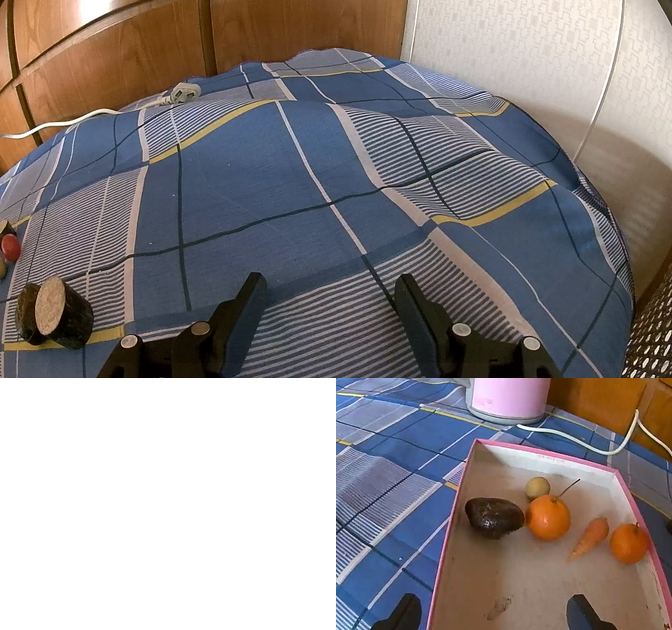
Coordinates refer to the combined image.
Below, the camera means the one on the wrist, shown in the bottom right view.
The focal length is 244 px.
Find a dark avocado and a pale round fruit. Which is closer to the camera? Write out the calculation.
Dark avocado: at (494, 517), depth ≈ 19.7 cm
Pale round fruit: at (538, 488), depth ≈ 24.4 cm
Depths: 19.7 < 24.4
Closer: dark avocado
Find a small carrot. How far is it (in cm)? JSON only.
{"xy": [590, 537], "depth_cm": 21.7}
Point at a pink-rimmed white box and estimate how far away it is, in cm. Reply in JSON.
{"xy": [451, 529], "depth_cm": 19.0}
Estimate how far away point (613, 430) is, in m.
0.475
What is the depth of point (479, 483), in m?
0.263
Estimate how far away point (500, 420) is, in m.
0.378
